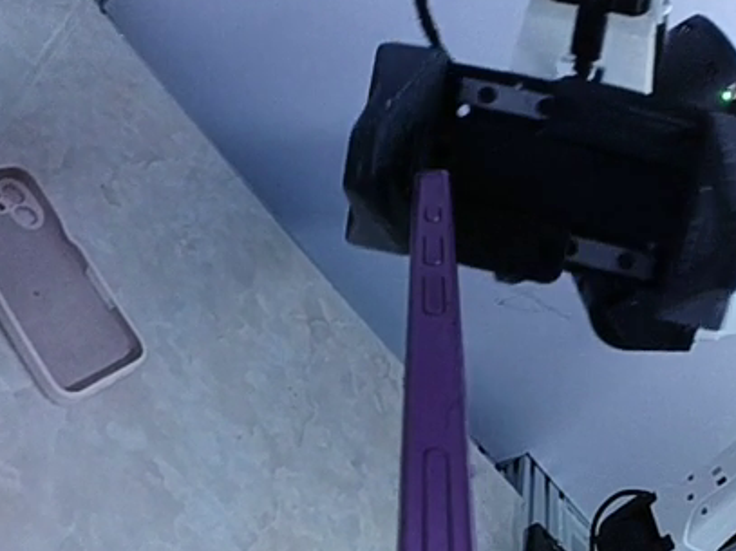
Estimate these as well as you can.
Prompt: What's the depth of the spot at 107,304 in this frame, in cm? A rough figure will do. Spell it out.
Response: thirty-seven centimetres

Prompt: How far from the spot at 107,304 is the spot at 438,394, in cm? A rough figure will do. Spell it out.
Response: thirty-three centimetres

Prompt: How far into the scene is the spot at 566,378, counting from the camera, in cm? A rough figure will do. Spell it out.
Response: sixty-seven centimetres

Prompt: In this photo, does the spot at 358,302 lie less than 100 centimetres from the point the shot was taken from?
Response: yes

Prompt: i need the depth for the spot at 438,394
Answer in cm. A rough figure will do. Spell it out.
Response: eight centimetres

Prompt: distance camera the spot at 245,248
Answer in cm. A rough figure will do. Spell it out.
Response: fifty-three centimetres

